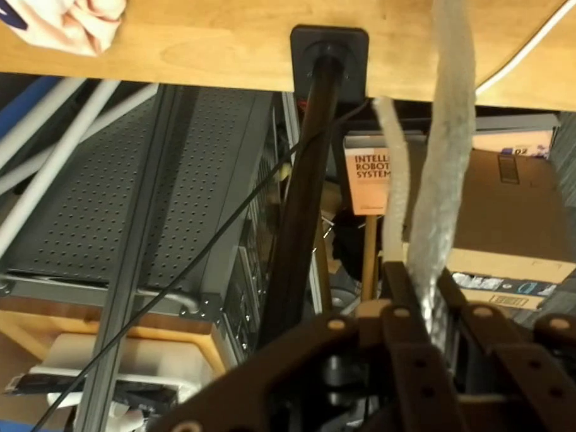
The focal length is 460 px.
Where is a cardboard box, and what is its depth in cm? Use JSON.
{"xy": [510, 260], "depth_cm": 85.4}
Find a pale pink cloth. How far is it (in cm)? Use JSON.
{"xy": [73, 26], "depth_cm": 42.2}
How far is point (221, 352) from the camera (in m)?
1.009
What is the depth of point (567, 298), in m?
2.514
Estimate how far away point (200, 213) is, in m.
1.104
